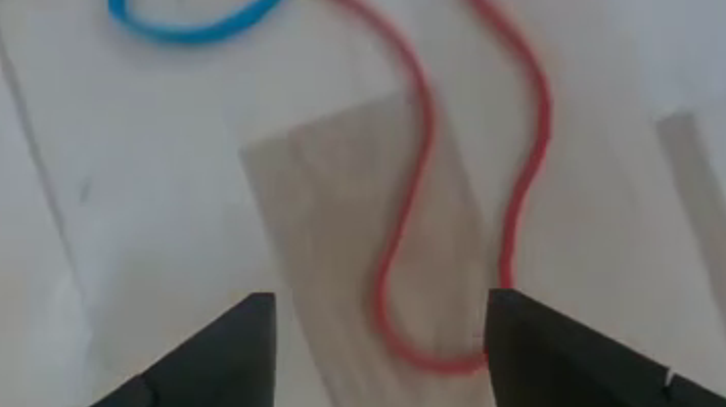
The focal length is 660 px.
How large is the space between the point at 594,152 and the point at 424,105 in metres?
0.040

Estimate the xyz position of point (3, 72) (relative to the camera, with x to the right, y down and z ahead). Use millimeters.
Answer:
(-80, -29, 143)

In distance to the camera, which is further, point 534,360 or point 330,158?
point 330,158

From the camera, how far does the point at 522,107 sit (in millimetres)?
151

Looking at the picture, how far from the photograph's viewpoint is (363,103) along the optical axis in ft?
0.487

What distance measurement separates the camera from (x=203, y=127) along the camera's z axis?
14.6 cm

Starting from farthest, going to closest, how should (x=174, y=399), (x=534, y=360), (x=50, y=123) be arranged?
(x=50, y=123) → (x=534, y=360) → (x=174, y=399)

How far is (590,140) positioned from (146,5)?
0.104 meters

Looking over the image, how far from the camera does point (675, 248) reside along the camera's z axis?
0.154 m

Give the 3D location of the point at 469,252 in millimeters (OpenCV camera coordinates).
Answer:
(24, 11, 150)

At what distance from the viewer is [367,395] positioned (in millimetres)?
149

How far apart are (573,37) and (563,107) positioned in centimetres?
1.6

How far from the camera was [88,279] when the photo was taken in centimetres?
14.5

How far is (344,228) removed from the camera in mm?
148

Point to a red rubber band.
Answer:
(426,136)

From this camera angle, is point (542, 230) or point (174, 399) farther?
point (542, 230)

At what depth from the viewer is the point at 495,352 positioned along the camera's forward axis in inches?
4.06

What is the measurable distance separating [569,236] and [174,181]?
90mm
